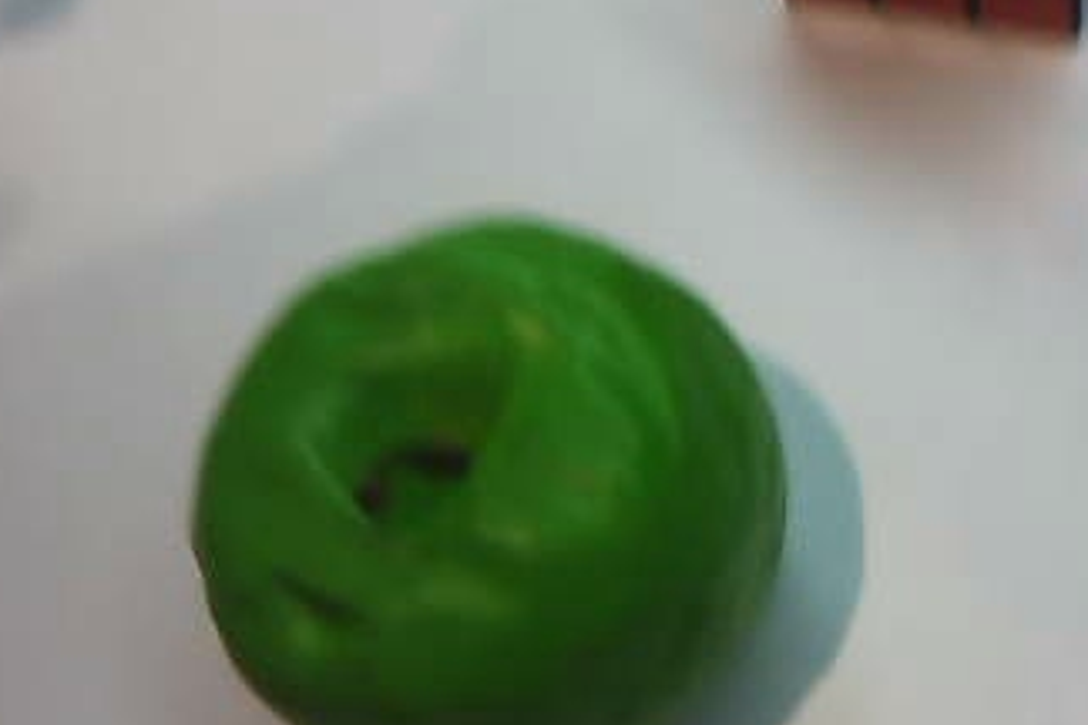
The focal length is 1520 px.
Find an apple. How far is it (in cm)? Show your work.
Pixel: (488, 505)
Endpoints: (237, 381), (744, 634)
Span in the image = sqrt((744 - 237)**2 + (634 - 381)**2) = 567 px
Physical span ~ 7.6 cm
Depth = focal length * physical span / span in the image = 1520 * 7.6 / 567 = 20.4 cm
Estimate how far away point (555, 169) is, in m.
0.285
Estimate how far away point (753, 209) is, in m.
0.274
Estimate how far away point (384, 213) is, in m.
0.288
